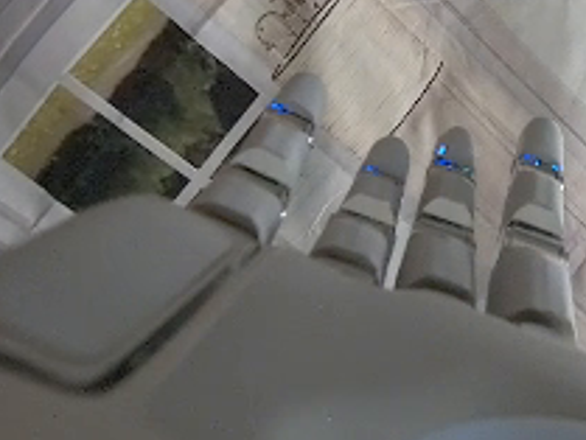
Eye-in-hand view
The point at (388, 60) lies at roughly 54.7 centimetres from the camera.
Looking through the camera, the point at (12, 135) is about 57.8 centimetres away.
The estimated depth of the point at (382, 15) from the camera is 53.8 centimetres.
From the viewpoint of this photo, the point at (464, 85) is 54.3 centimetres away.
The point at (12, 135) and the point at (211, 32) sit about 16.8 centimetres from each other.
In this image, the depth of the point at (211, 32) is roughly 56.0 centimetres.
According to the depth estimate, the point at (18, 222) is 59.5 centimetres from the camera.
